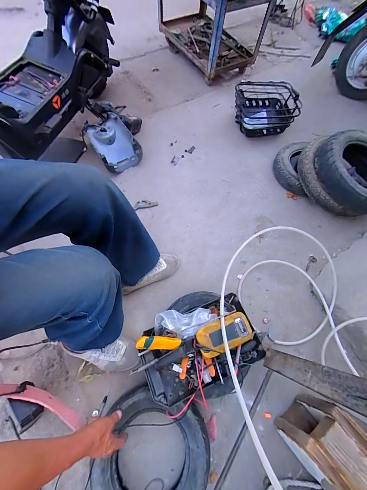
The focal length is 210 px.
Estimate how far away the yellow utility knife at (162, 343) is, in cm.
62.7
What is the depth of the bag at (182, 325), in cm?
64.5
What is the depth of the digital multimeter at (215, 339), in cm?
62.4
